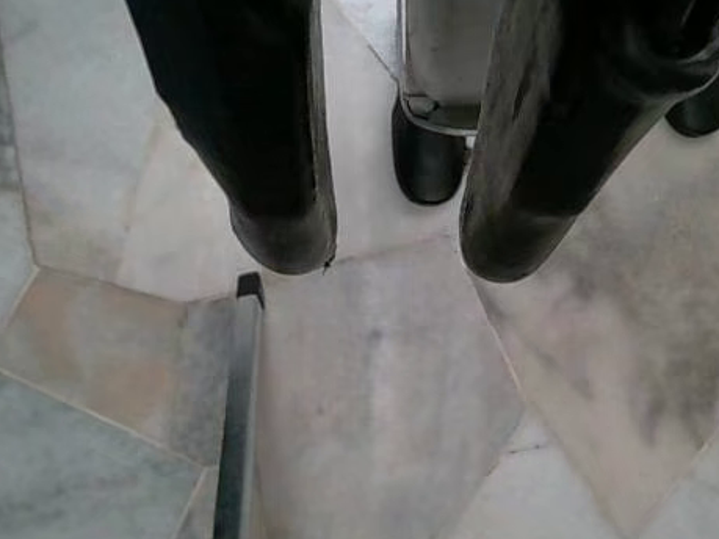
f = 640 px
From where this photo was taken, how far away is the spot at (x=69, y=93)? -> 67cm
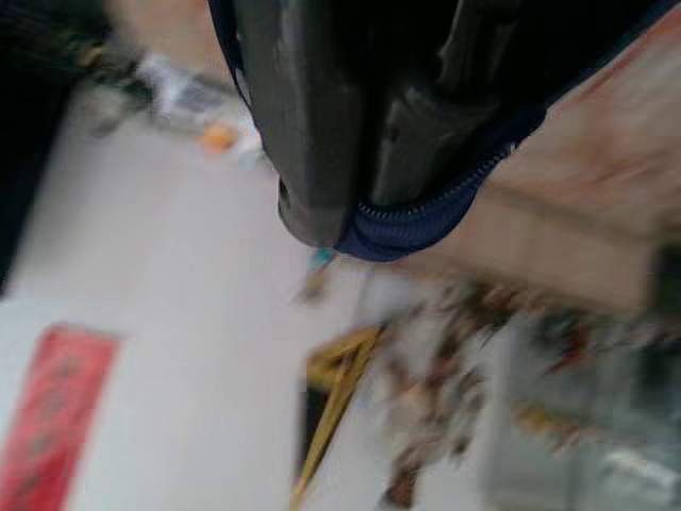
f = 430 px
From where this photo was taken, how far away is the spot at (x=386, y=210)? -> 7cm
